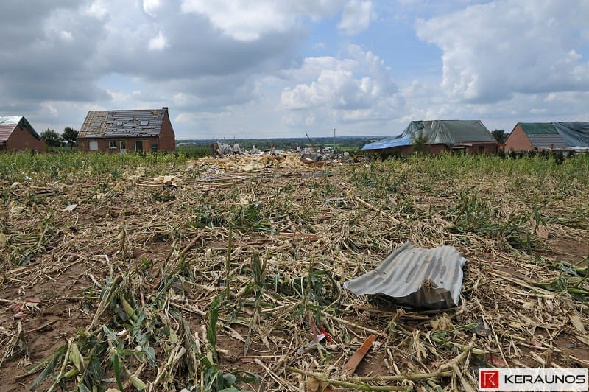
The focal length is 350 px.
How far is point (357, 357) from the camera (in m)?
1.76
